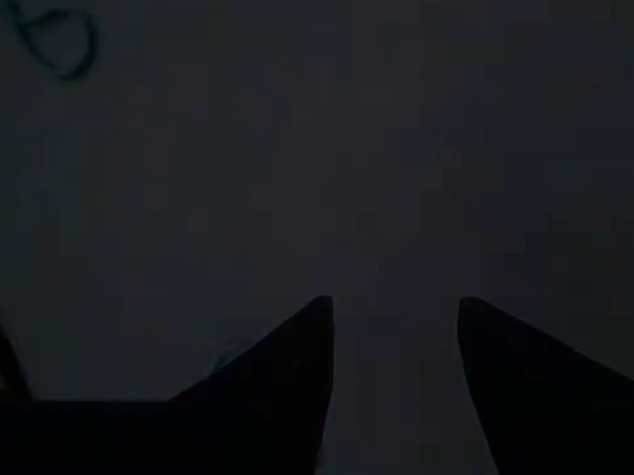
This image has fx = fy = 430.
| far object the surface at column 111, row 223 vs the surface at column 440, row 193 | the surface at column 111, row 223 |
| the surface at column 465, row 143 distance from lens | 12.2 cm |
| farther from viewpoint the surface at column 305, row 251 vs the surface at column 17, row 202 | the surface at column 17, row 202 |
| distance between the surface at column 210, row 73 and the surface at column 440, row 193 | 9.5 cm |
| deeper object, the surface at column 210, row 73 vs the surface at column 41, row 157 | the surface at column 41, row 157 |
